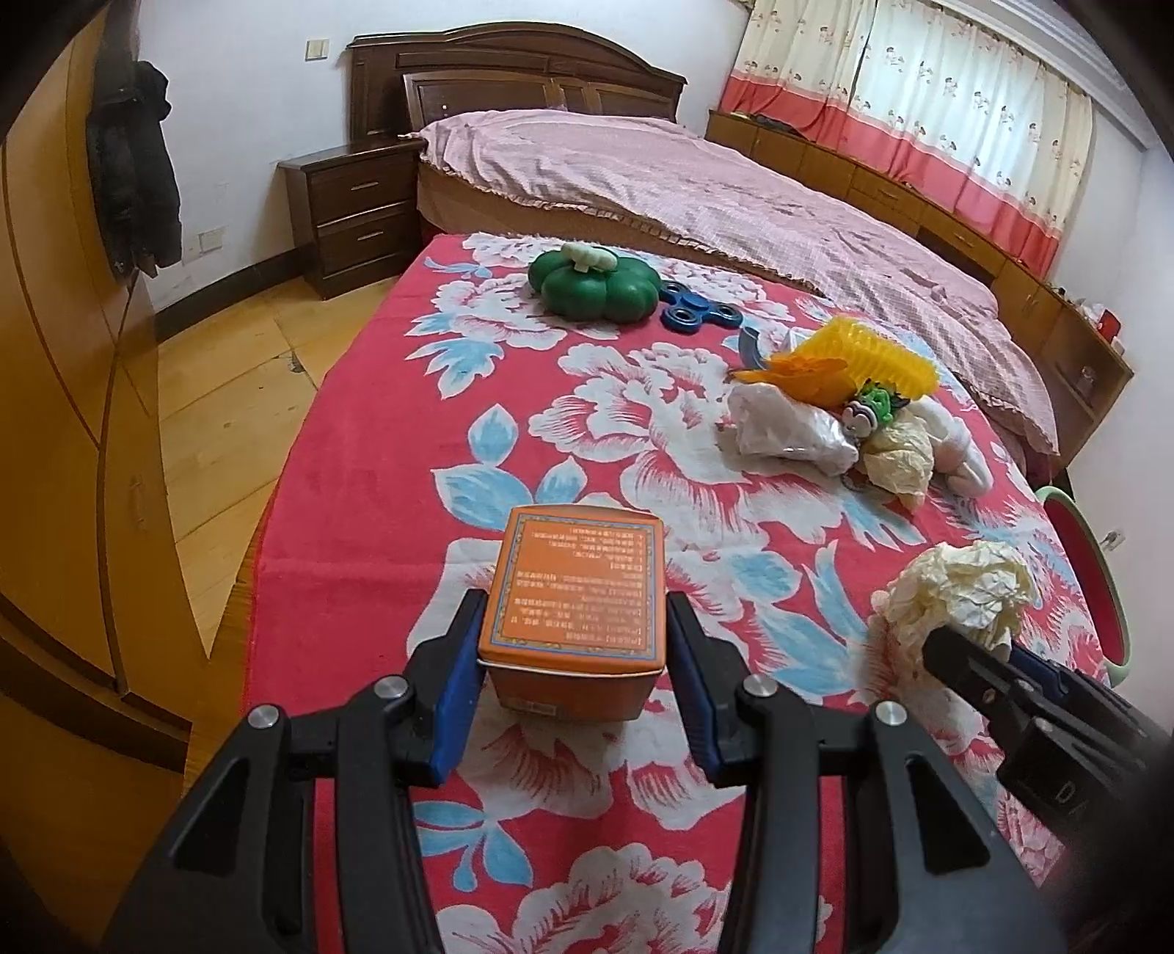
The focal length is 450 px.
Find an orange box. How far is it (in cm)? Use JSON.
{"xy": [572, 630], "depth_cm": 10.1}
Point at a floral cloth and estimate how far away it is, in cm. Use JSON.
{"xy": [467, 405], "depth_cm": 21.7}
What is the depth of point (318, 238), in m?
1.125
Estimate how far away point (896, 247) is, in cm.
113.0
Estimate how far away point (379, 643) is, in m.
0.136
